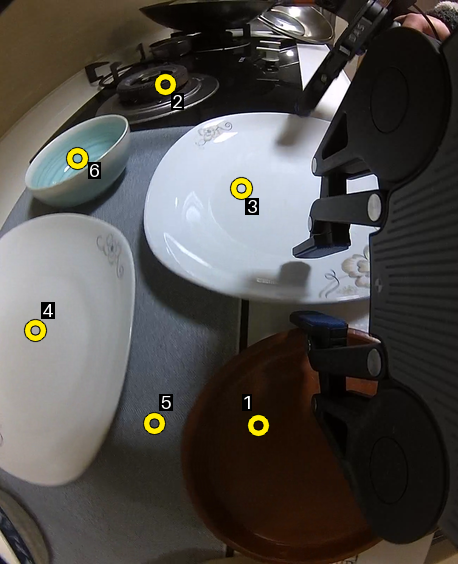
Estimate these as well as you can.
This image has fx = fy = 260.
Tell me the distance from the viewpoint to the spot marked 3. Estimated at 7.7 inches.
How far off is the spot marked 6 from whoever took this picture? That's 9.4 inches.
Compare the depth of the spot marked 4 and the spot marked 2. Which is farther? The spot marked 2, I'd say.
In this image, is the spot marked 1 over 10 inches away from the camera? no
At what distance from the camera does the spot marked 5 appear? That's 5.2 inches.
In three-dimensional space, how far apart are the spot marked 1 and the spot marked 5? It comes to 2.3 inches.
